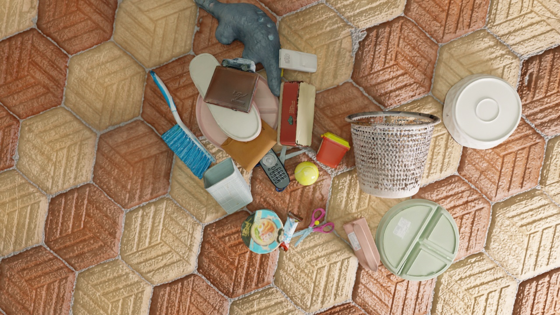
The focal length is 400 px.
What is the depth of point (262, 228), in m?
1.006
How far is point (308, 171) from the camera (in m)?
1.048
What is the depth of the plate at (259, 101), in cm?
109.7
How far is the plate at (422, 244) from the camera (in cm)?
109.9
